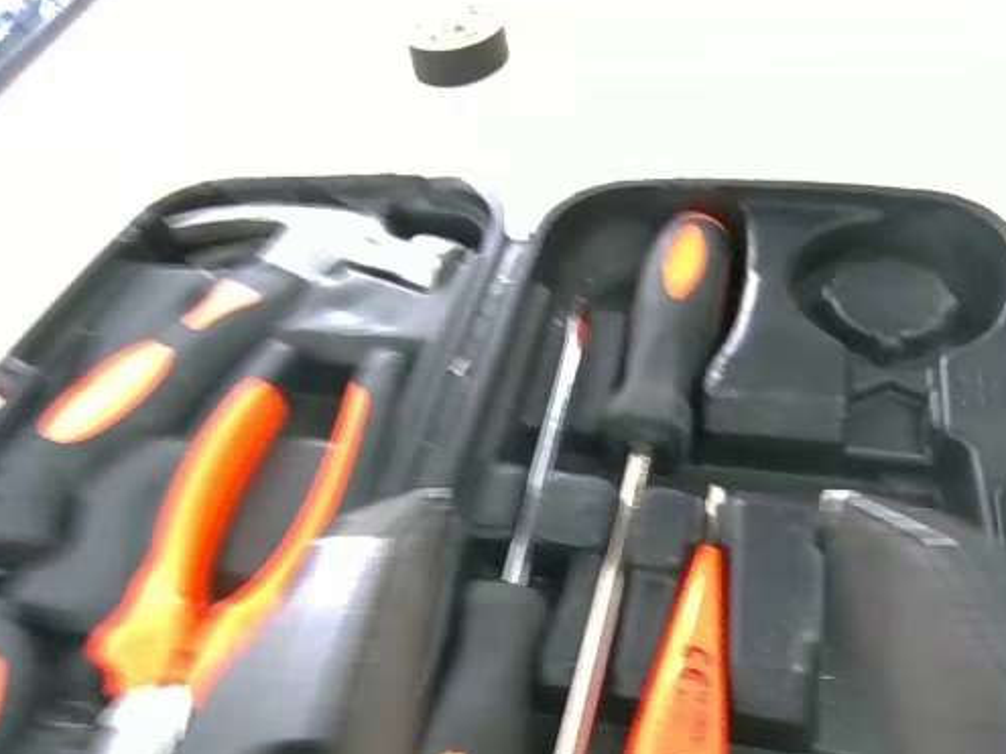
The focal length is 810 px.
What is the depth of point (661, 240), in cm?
23.9
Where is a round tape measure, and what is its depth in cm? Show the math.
Pixel: (460, 47)
Edge pixels: (414, 61), (503, 33)
Size in pixels = sqrt((503 - 414)**2 + (61 - 33)**2) = 93 px
Physical size ~ 4.2 cm
Distance from the camera = focal length * physical size / size in pixels = 810 * 4.2 / 93 = 36.6 cm
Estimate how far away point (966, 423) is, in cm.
18.7
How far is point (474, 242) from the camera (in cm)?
26.3
